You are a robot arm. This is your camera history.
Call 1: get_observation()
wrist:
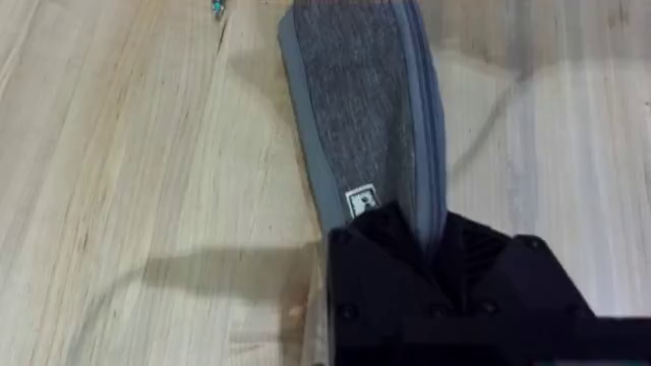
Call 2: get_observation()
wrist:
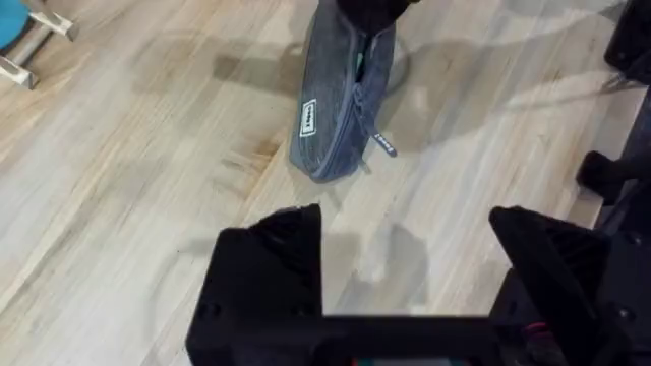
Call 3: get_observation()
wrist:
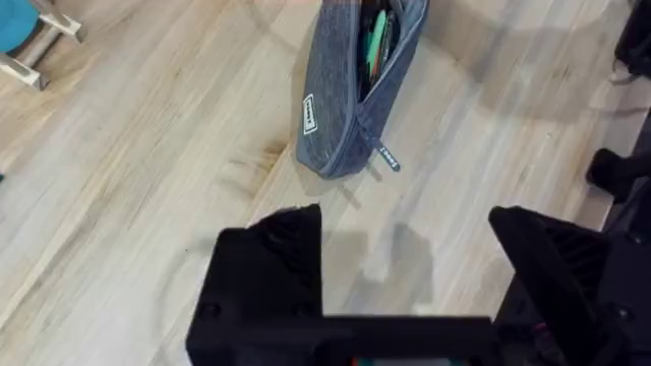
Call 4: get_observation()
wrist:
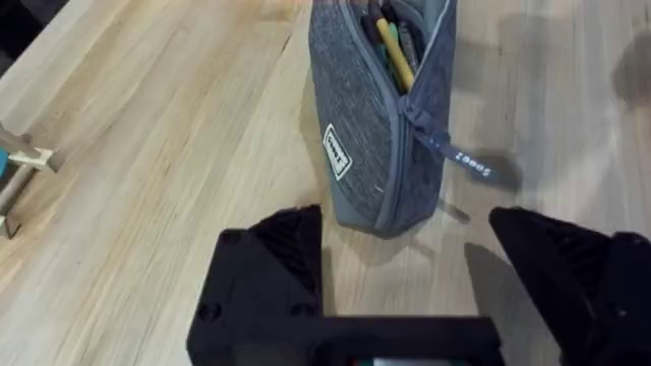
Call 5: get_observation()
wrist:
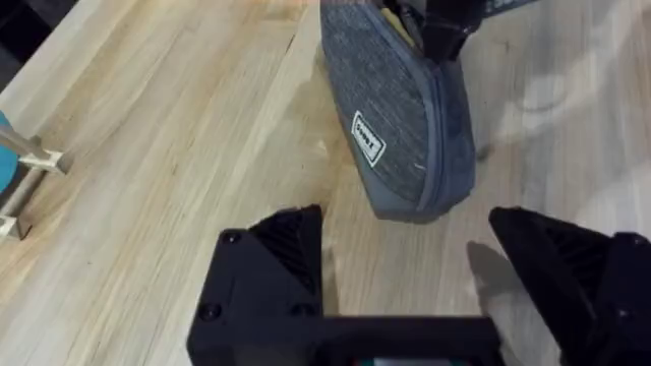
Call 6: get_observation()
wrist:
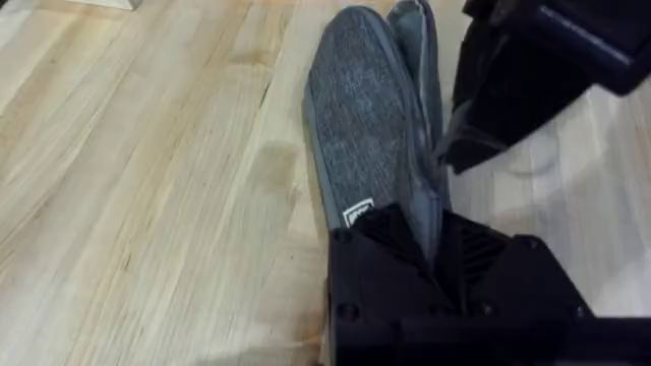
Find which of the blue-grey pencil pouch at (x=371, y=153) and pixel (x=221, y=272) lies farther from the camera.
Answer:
pixel (x=221, y=272)
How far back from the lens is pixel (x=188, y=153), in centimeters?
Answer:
30.6
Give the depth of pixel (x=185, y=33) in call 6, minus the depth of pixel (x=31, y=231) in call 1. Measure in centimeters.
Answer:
13.9
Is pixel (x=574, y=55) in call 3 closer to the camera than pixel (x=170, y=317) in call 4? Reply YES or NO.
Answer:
NO
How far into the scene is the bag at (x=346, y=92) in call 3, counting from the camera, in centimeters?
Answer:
32.9
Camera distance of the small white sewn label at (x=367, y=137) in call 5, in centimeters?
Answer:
24.4
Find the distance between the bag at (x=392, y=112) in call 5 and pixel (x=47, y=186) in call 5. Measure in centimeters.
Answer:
32.6
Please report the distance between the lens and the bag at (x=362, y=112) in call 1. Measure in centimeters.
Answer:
20.2
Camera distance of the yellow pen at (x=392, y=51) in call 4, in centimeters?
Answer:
31.2
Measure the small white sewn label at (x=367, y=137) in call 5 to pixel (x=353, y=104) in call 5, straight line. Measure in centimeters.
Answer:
2.5
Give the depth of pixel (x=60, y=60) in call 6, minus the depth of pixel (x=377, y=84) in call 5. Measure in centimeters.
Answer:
14.2
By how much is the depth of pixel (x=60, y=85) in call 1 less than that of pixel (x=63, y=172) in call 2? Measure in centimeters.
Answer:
11.6
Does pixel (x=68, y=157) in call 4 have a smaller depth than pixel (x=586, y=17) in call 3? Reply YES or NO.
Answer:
YES
